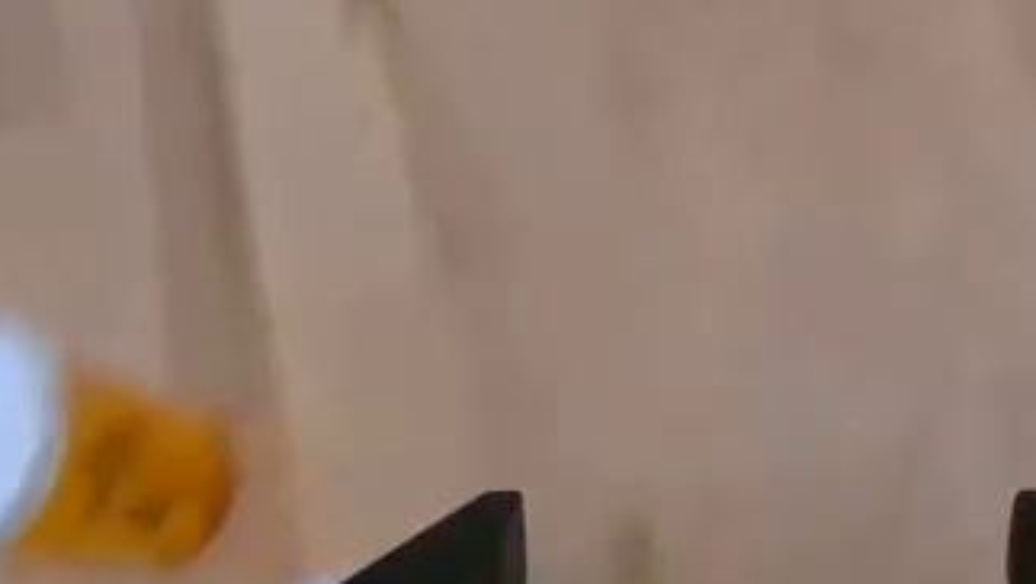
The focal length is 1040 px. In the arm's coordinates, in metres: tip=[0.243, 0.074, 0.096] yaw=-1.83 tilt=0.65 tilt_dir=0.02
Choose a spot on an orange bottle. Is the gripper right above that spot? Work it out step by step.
Orange bottle: at (14, 450)
Spot straight below the gripper: (824, 577)
Offset right in the image ≈ -0.132 m
Offset up in the image ≈ 0.018 m
Image right, in the arm's axes = (cos(yaw), sin(yaw)) = (cos(-1.83), sin(-1.83)) = (-0.256, -0.967)
Image up, in the arm's axes = (-sin(yaw), cos(yaw)) = (0.967, -0.256)
Move = offset right · image right + offset up · image up = -0.132 · (-0.256, -0.967) + 0.018 · (0.967, -0.256) = (0.051, 0.123) m
Goal = tip + move = (0.243, 0.074) + (0.051, 0.123) = (0.294, 0.197) m
Length of the move = √(0.051² + 0.123²) = 0.133 m
Lined up (within 0.02 m)? 0.133 ≥ 0.02, so no
